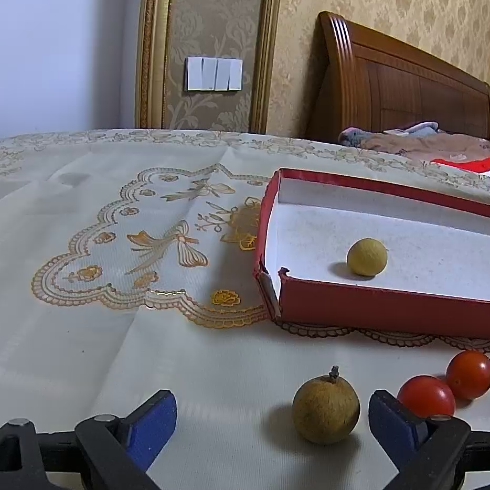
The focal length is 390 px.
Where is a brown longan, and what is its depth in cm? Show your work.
Pixel: (326, 412)
Endpoints: (294, 428), (356, 393)
Size in the image = sqrt((356 - 294)^2 + (428 - 393)^2) = 71 px
Real size ≈ 2.9 cm
Distance from the camera = focal length * real size / size in the image = 390 * 2.9 / 71 = 15.9 cm
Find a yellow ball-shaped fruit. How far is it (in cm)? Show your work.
Pixel: (366, 257)
Endpoints: (347, 252), (387, 263)
Size in the image = sqrt((387 - 347)^2 + (263 - 252)^2) = 41 px
Real size ≈ 2.9 cm
Distance from the camera = focal length * real size / size in the image = 390 * 2.9 / 41 = 27.6 cm
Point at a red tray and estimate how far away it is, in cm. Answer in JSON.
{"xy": [435, 311], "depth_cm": 21.0}
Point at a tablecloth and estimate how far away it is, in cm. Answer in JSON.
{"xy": [15, 290], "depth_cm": 21.6}
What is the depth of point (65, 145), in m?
0.522
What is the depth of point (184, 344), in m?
0.197
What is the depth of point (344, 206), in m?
0.367
